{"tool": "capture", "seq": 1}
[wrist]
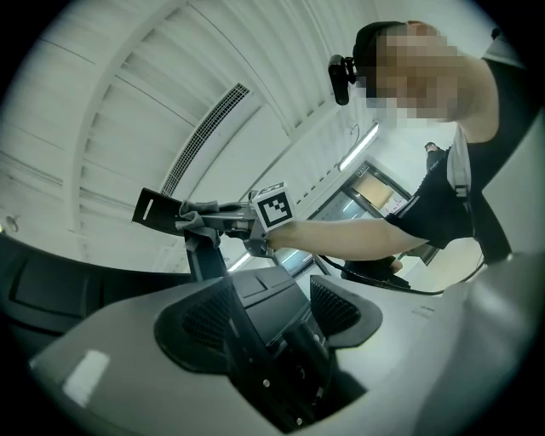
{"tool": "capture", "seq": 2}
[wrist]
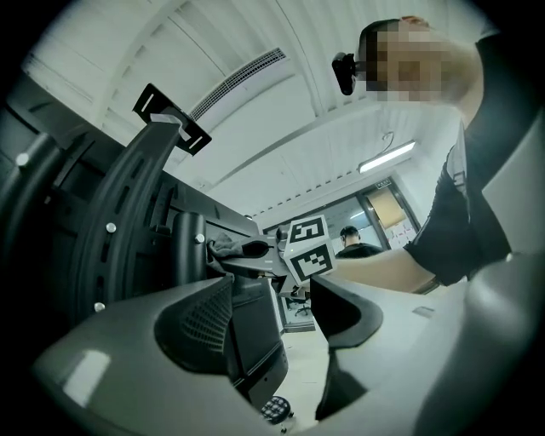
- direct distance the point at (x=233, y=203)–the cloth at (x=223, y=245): 2.62 m
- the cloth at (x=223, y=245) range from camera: 0.22 m
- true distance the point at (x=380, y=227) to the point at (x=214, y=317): 3.37 m
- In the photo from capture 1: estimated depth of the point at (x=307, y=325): 0.19 m
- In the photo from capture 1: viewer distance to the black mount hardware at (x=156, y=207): 0.23 m
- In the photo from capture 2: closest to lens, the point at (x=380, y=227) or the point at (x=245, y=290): the point at (x=245, y=290)
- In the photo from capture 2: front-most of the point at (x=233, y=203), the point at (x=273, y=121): the point at (x=273, y=121)
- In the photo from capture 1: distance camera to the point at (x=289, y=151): 1.50 m
